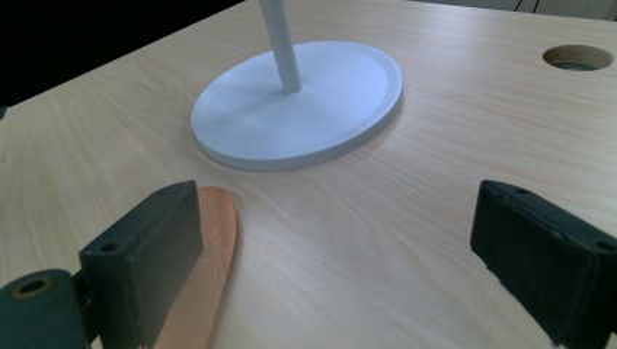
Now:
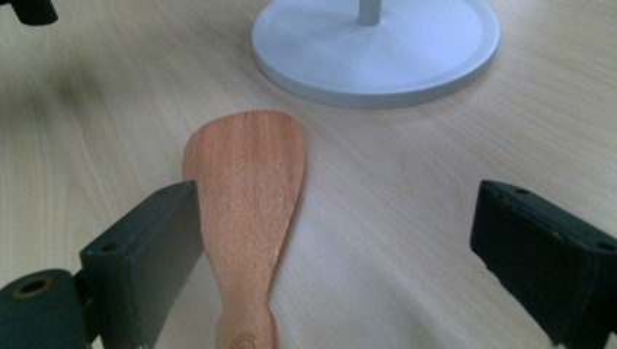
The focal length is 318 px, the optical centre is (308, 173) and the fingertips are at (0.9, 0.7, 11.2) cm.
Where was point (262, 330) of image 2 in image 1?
out of view
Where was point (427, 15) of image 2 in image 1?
[341, 75]
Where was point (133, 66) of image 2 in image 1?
[87, 163]
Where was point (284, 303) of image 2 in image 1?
out of view
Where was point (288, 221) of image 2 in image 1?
[222, 290]
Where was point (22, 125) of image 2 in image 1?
out of view
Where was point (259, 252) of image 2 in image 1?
[195, 322]
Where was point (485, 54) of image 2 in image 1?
[391, 101]
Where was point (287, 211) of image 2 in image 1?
[220, 280]
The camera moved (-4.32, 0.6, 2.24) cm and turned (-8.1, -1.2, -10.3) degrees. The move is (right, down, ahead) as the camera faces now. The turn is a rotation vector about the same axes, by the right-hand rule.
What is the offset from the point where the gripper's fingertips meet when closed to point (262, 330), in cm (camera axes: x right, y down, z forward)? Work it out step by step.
In image 1: out of view, so can't triangulate
Depth ≈ 13.1 cm
Right of the camera = (x - centre x) × depth / focal length = (262 - 308) × 13.1 / 318 = -1.9 cm
Down from the camera = (y - centre y) × depth / focal length = (330 - 173) × 13.1 / 318 = 6.5 cm
From the fingertips = (right, down, depth) - fingertips = (-1.9, 6.5, 13.1) - (0.9, 0.7, 11.2) = (-2.8, 5.8, 1.9) cm
Is that point where the fingertips would close? no
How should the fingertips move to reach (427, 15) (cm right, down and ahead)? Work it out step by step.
In image 1: (341, 75)
Lens distortion: small
Without the rotation = (341, 75) rotated by (8.1, 1.2, 10.3) degrees = (372, 32)
Shift in x = 372 - 427 = -55 px
Pixels from centre = 372 - 308 = 64 px
Depth = (focal length × move right - pixels from centre × move ahead) / shift = (318 × (-4.32) - 64 × 2.24) / (-55) = (-1373.76 - 143.36) / (-55) = -1517.12 / (-55) = 27.6 cm
Right of the camera ≈ 10.4 cm
Down from the camera ≈ -14.0 cm
From the fingertips = (right, down, depth) - fingertips = (10.4, -14.0, 27.6) - (0.9, 0.7, 11.2) = (9.5, -14.7, 16.4) cm
Is that point where the fingertips would close? no
